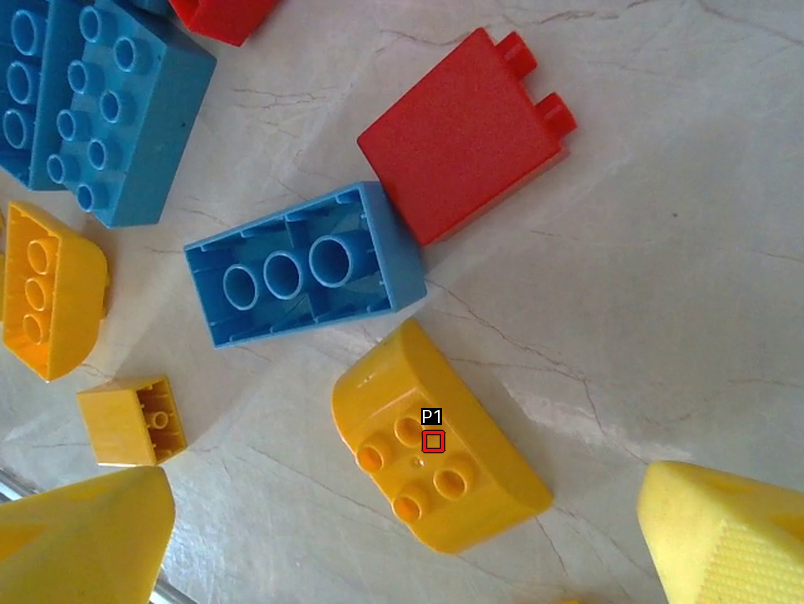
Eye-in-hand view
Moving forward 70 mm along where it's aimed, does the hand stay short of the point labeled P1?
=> no
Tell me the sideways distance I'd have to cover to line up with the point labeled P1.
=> right 8 mm
